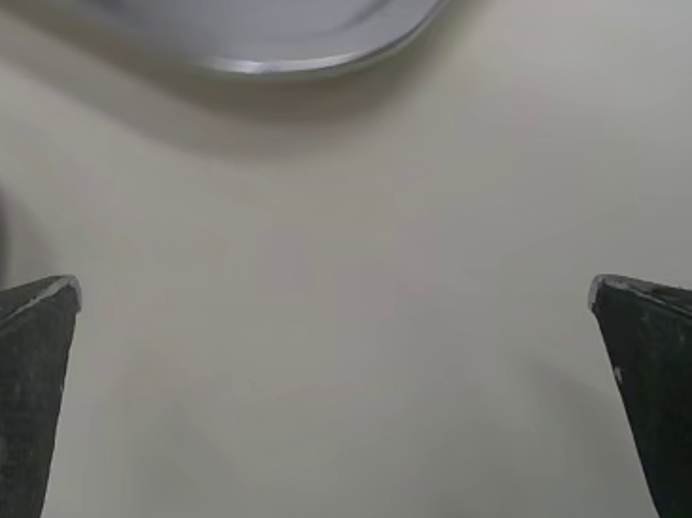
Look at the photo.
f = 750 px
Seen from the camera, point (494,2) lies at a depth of 24 centimeters.
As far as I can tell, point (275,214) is 18 centimeters from the camera.
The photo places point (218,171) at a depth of 18 centimeters.
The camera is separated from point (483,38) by 23 centimeters.
